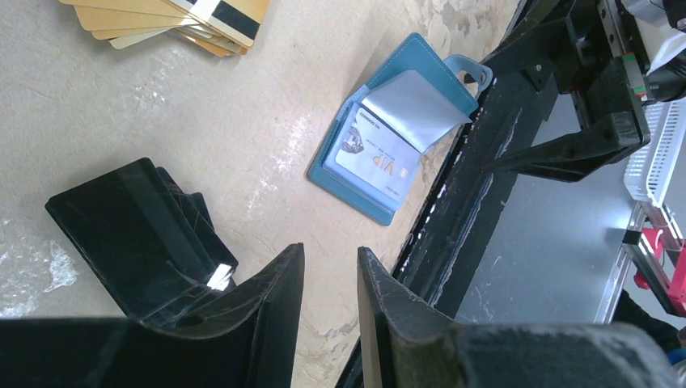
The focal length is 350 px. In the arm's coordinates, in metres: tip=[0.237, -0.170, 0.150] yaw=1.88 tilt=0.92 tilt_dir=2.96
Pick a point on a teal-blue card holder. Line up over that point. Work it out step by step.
Teal-blue card holder: pixel (415, 56)
Spot straight below the gripper: (240, 217)
Error right in the picture ≈ 0.133 m
Error up in the picture ≈ 0.133 m
Picture right, in the arm's axes = (cos(yaw), sin(yaw)) = (cos(1.88), sin(1.88)) = (-0.304, 0.953)
Picture up, in the arm's axes = (-sin(yaw), cos(yaw)) = (-0.953, -0.304)
Move = error right × picture right + error up × picture up = 0.133 × (-0.304, 0.953) + 0.133 × (-0.953, -0.304) = (-0.167, 0.086) m
Goal = tip + move = (0.237, -0.170) + (-0.167, 0.086) = (0.070, -0.084) m
Distance to move = √((-0.167)² + 0.086²) = 0.188 m
Lined up before the move (within 0.02 m)? 0.188 ≥ 0.02, so no
